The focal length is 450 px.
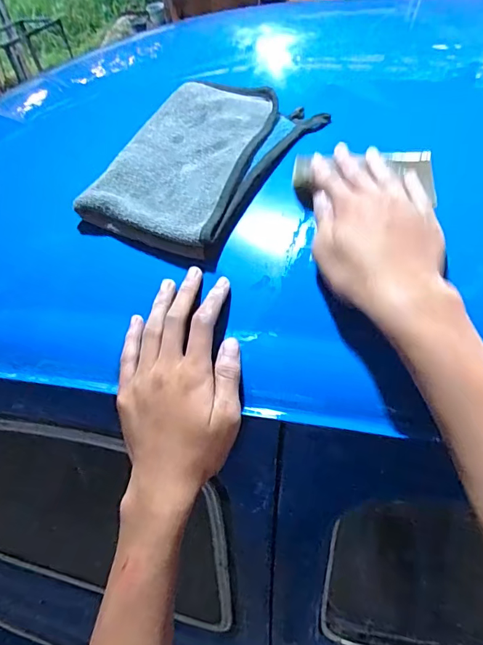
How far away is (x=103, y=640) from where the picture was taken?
0.291 metres

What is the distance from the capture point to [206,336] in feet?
1.116

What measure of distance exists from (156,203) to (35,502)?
34.84 inches

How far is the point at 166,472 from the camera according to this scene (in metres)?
0.314

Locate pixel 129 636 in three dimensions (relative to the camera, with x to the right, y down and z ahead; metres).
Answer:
(-0.072, 0.201, 0.287)

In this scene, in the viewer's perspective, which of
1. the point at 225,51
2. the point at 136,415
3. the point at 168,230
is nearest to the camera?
the point at 136,415

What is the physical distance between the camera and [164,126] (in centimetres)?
44.3

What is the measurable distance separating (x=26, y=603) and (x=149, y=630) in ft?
3.049

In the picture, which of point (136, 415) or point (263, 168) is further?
point (263, 168)

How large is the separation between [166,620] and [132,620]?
26mm

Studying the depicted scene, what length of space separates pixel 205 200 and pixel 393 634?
1.801 feet

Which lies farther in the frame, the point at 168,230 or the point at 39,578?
the point at 39,578

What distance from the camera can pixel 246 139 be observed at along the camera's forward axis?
40.4 cm

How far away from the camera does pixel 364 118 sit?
562 mm

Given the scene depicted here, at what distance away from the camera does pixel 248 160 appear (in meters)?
0.392

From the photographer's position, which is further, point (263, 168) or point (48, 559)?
point (48, 559)

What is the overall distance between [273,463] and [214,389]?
8.3 cm

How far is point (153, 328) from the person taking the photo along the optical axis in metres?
0.355

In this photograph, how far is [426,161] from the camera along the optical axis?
0.377 meters

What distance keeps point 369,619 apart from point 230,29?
3.244 feet

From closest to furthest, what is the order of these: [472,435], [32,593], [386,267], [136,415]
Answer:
[472,435] < [386,267] < [136,415] < [32,593]

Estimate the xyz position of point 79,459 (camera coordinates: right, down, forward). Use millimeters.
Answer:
(-378, 321, 1048)

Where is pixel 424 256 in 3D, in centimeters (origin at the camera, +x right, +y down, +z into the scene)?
(12.3, -4.5, 30.2)
